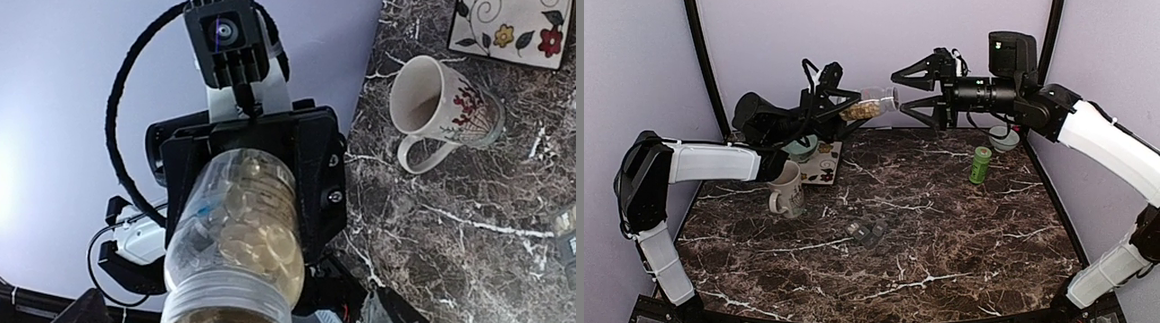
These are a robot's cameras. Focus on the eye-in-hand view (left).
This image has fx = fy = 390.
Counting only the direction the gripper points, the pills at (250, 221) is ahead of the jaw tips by 35 millimeters.
